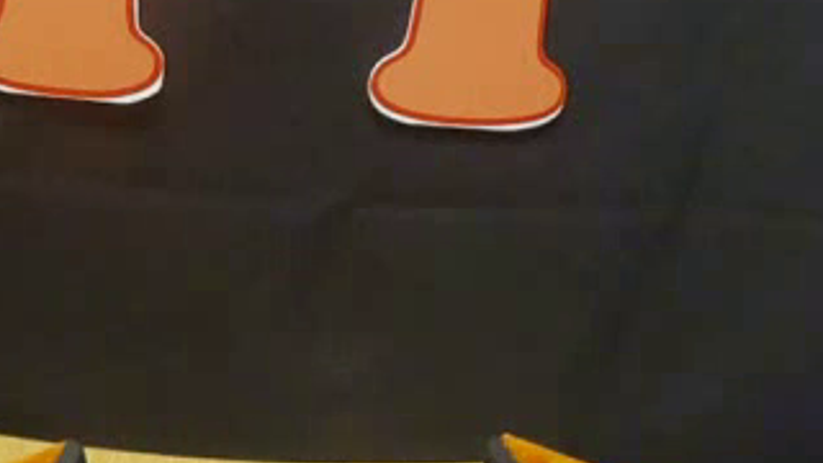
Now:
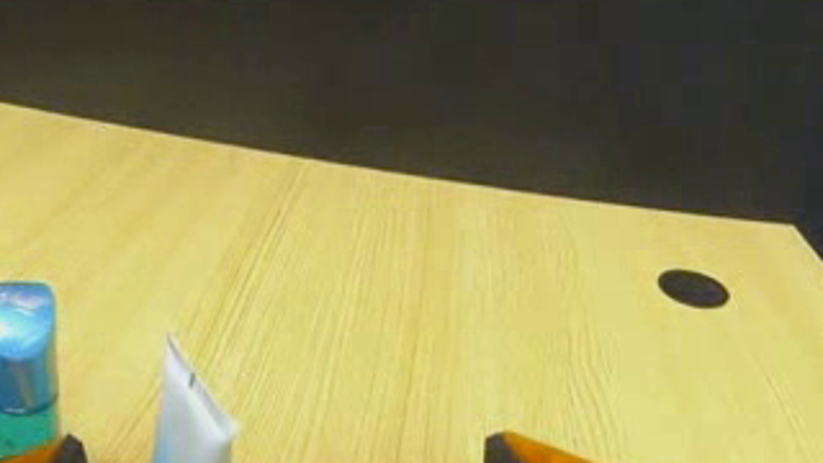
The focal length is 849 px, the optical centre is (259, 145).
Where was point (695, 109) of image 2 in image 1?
[455, 397]
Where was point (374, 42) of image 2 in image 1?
[154, 369]
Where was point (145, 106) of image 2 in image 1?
out of view
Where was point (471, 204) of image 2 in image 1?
out of view
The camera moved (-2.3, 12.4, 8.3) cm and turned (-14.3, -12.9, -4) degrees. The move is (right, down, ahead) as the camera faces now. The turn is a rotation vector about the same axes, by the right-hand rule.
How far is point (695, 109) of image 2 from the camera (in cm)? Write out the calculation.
Match in image 1: (455, 397)
Lens distortion: too large to triangulate
Estimated depth: about 59.9 cm
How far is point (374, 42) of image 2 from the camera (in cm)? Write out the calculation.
Match in image 1: (154, 369)
Lens distortion: too large to triangulate
Estimated depth: about 63.6 cm
